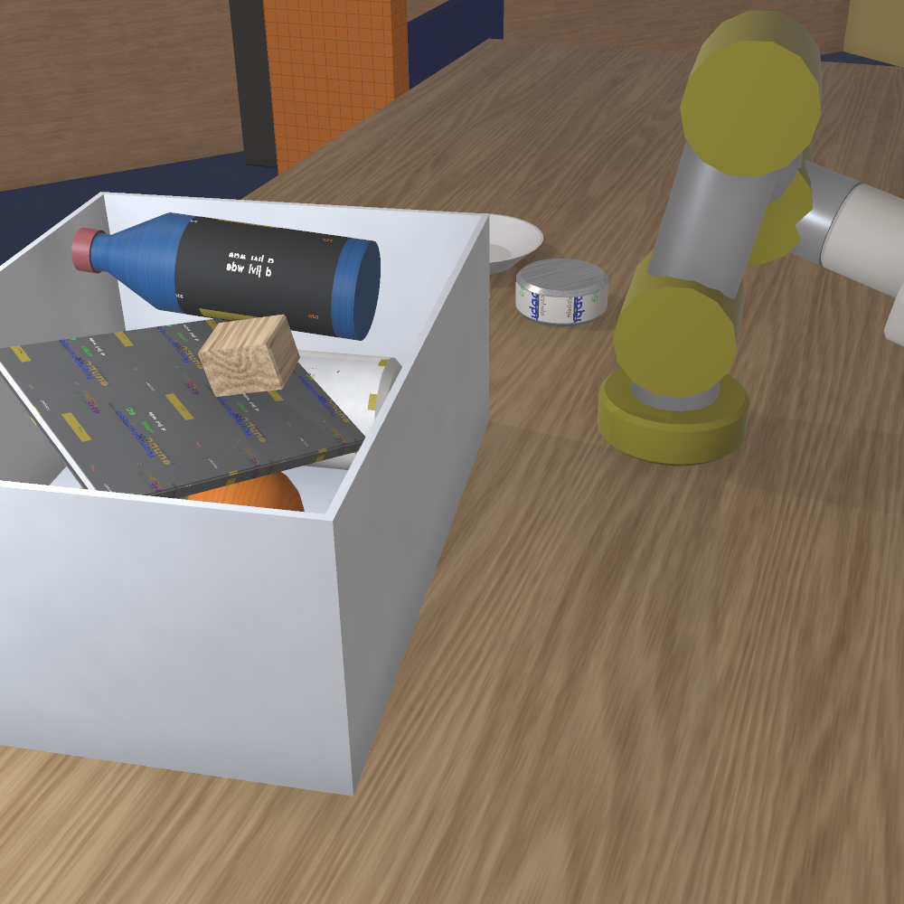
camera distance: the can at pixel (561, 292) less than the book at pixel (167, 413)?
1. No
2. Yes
1
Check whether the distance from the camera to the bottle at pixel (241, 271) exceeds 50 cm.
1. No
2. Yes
2
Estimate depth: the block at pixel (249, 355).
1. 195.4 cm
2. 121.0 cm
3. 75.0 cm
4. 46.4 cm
3
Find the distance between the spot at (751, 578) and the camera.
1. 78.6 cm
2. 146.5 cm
1
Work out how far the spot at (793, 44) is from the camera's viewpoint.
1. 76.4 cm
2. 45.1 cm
1
